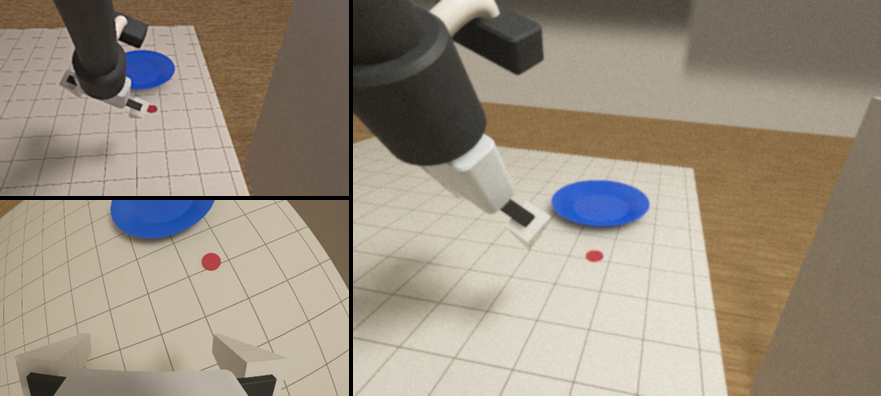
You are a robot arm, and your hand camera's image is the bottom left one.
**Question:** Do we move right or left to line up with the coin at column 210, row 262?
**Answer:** right

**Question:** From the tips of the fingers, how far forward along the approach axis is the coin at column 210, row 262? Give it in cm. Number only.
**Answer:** 13

